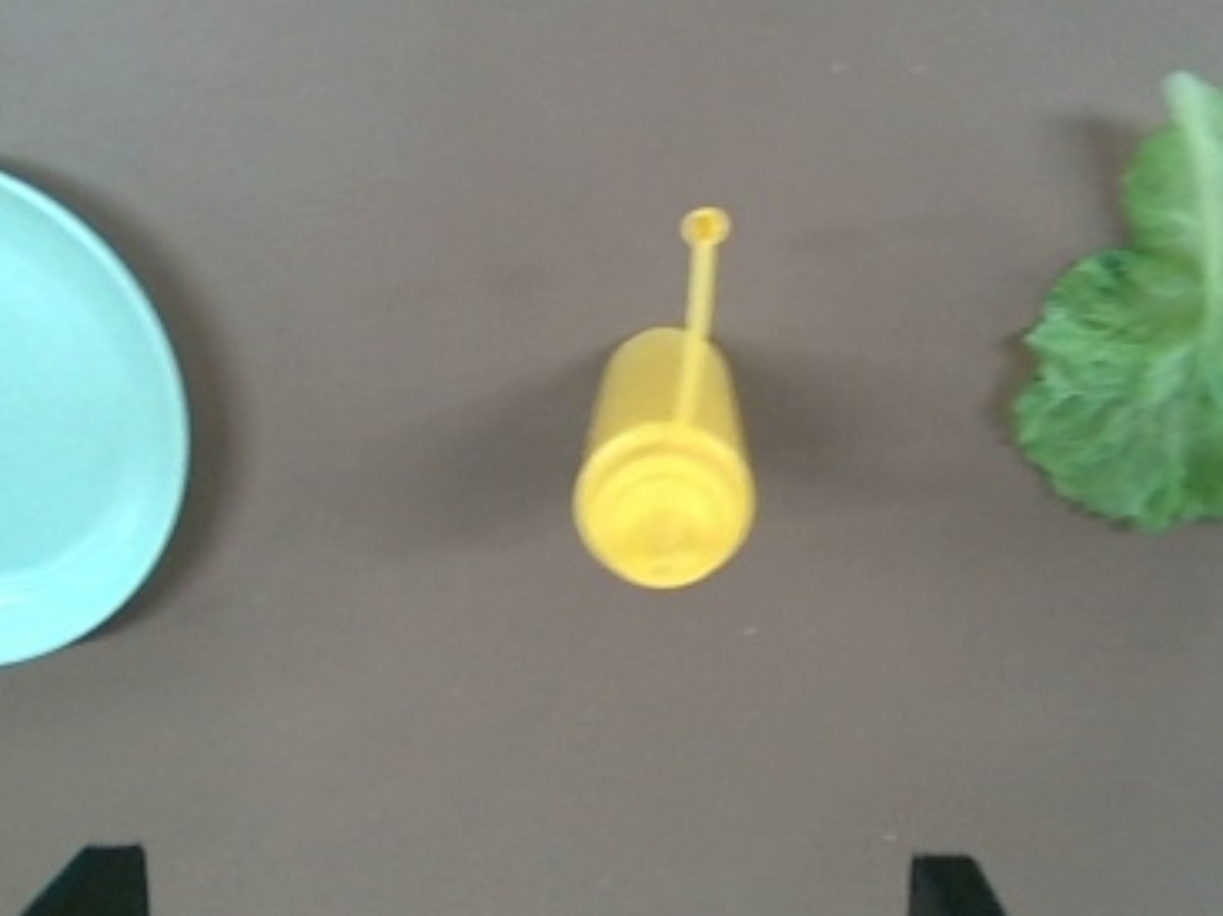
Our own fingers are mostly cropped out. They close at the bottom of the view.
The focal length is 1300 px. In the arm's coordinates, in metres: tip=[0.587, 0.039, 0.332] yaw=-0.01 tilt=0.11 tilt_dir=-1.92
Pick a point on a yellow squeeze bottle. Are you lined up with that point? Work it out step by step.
Yellow squeeze bottle: pixel (666, 476)
Going straight down, the gripper lands at: (605, 479)
Error right in the picture ≈ 0.017 m
Error up in the picture ≈ 0.002 m
Picture right, in the arm's axes = (cos(yaw), sin(yaw)) = (cos(-0.01), sin(-0.01)) = (1.000, -0.010)
Picture up, in the arm's axes = (-sin(yaw), cos(yaw)) = (0.010, 1.000)
Move = error right × picture right + error up × picture up = 0.017 × (1.000, -0.010) + 0.002 × (0.010, 1.000) = (0.017, 0.002) m
New position = tip + move = (0.587, 0.039) + (0.017, 0.002) = (0.604, 0.041) m
Length of the move = √(0.017² + 0.002²) = 0.017 m
Lined up (within 0.02 m)? 0.017 < 0.02, so yes
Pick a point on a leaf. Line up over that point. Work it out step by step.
Leaf: pixel (1177, 342)
Going straight down, the gripper lands at: (605, 479)
Error right in the picture ≈ 0.199 m
Error up in the picture ≈ 0.015 m
Picture right, in the arm's axes = (cos(yaw), sin(yaw)) = (cos(-0.01), sin(-0.01)) = (1.000, -0.010)
Picture up, in the arm's axes = (-sin(yaw), cos(yaw)) = (0.010, 1.000)
Move = error right × picture right + error up × picture up = 0.199 × (1.000, -0.010) + 0.015 × (0.010, 1.000) = (0.199, 0.013) m
New position = tip + move = (0.587, 0.039) + (0.199, 0.013) = (0.786, 0.052) m
Length of the move = √(0.199² + 0.013²) = 0.199 m
Lined up before the move (within 0.02 m)? 0.199 ≥ 0.02, so no
